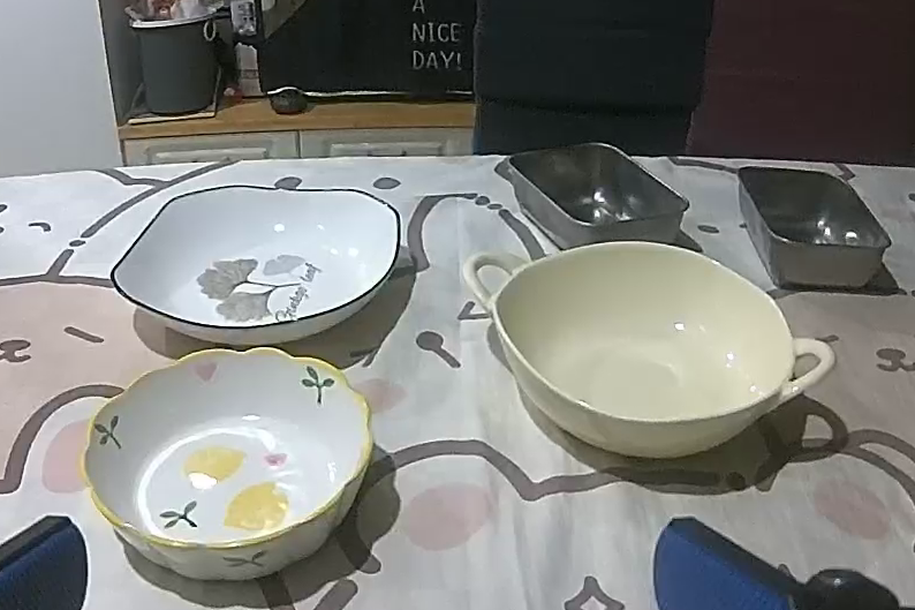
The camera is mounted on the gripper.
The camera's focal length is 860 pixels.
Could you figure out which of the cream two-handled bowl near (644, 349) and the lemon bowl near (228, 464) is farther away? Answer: It would be the cream two-handled bowl.
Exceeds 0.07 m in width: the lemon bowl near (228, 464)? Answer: Yes.
